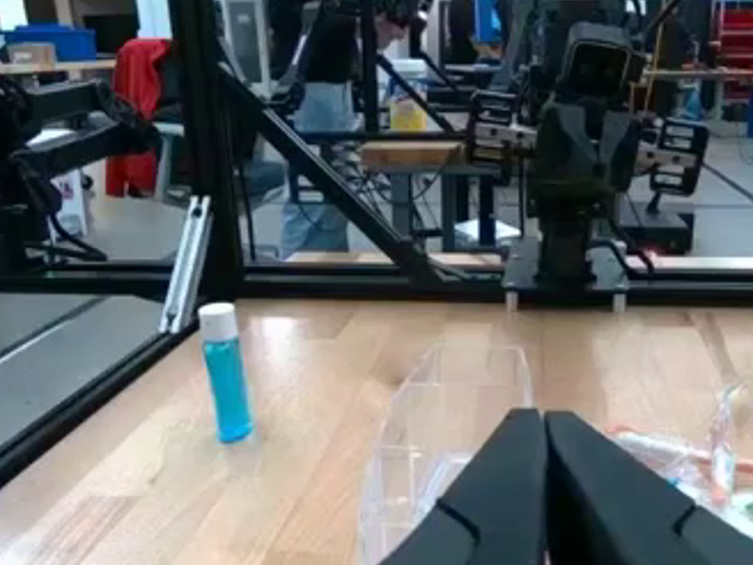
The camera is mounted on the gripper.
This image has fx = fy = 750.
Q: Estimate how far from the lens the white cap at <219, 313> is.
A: 47.5 cm
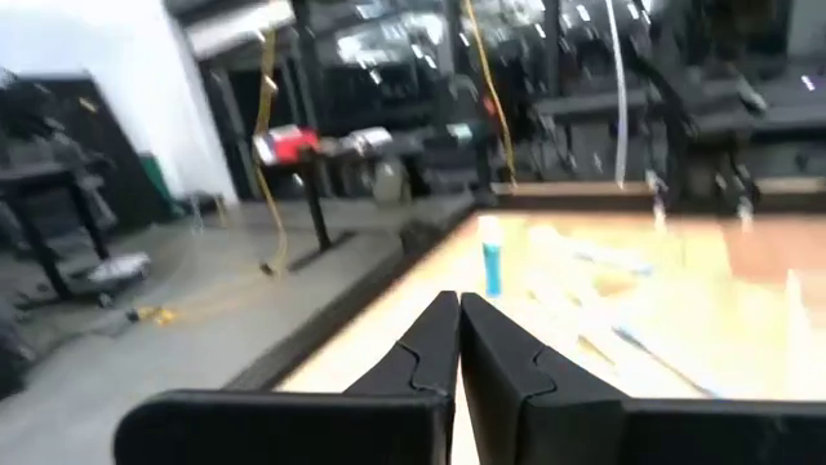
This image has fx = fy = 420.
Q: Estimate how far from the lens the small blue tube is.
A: 49.1 cm
